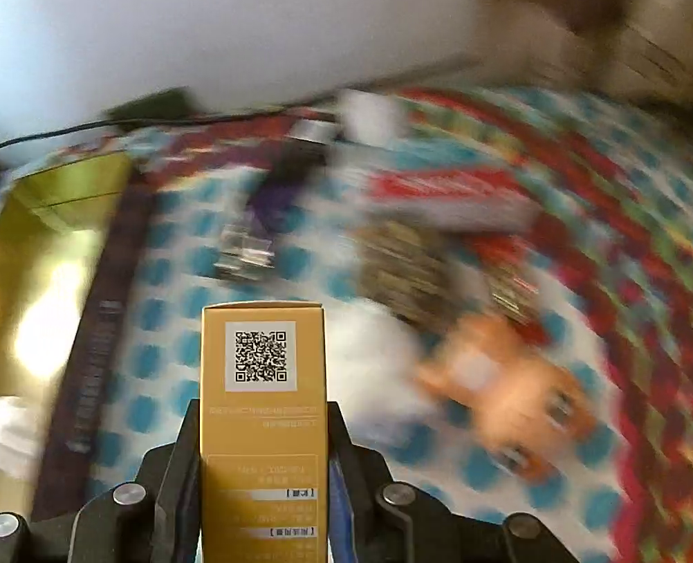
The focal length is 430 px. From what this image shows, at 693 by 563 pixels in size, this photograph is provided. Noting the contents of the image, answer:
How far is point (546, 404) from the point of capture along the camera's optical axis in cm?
16.8

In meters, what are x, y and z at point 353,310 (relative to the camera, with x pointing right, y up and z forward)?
(0.003, -0.014, 0.208)

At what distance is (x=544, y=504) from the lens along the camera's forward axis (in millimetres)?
183

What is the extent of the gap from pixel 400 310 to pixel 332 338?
36 millimetres

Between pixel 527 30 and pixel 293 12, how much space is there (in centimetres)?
18.2

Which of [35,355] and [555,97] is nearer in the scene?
[35,355]

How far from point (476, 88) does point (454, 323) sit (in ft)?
0.683

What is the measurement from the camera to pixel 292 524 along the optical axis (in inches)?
3.28

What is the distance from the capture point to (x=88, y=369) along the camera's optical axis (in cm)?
22.1

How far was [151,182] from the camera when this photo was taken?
1.101 feet

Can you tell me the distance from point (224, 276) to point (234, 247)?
0.019m

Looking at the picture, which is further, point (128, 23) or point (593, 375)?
point (128, 23)

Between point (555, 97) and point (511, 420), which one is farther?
point (555, 97)

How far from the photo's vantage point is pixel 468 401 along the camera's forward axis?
0.603 feet

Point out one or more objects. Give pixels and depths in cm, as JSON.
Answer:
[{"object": "upright orange-yellow box", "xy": [263, 320], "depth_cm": 10.1}, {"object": "tray", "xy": [2, 278], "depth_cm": 28.8}]

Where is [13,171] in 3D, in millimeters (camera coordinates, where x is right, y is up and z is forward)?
(-406, 148, 399)

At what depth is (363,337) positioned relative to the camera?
0.641 ft

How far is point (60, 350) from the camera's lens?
0.266 m
